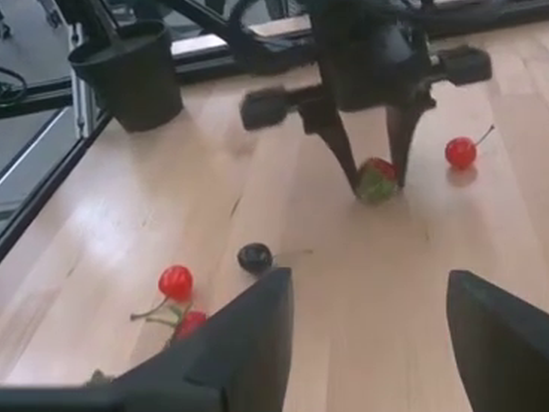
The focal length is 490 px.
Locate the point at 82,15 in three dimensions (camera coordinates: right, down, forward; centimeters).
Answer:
(-24.8, -24.8, 66.2)

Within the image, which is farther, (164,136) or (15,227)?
(164,136)

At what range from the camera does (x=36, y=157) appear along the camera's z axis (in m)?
3.193

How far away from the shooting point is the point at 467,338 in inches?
3.50

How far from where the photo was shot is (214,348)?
2.69 inches

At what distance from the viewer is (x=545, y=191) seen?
0.346 meters

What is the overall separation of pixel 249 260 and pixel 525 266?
19.1 cm

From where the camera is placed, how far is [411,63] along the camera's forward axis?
29.1 cm

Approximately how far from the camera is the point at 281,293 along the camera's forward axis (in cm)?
8.9

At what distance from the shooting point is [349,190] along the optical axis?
415 millimetres

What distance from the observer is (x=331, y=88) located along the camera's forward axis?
0.338m

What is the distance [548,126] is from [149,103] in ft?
1.468

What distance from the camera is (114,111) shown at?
0.623 meters

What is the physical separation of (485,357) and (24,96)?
0.880m

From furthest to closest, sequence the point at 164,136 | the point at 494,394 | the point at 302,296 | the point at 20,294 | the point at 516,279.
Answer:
the point at 164,136, the point at 20,294, the point at 302,296, the point at 516,279, the point at 494,394

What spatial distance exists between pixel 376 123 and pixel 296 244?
0.181 metres

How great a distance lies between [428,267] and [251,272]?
130 mm

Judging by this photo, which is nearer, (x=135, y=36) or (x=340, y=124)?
(x=340, y=124)

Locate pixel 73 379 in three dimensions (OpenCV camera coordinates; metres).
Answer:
(-0.137, 0.120, 0.341)

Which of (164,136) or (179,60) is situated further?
(179,60)

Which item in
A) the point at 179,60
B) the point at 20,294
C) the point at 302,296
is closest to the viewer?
the point at 302,296

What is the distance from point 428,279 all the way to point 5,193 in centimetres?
304.1

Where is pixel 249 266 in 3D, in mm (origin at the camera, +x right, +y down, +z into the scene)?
(-17, 45, 358)
